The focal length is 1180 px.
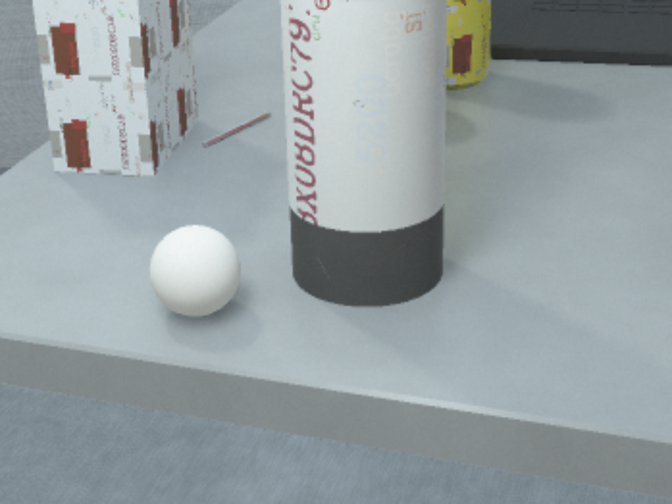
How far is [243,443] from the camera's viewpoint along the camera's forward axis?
6.615 feet

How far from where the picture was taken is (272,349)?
532 millimetres

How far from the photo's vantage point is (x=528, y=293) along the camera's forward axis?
57.3 cm

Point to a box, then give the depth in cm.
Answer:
(112, 22), 66.6 cm

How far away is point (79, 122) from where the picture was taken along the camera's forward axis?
27.55 inches

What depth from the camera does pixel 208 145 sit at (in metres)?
0.749

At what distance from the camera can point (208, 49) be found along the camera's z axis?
3.079ft

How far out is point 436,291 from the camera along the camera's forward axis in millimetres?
577

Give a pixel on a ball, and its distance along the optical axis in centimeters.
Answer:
(195, 270), 53.3 centimeters
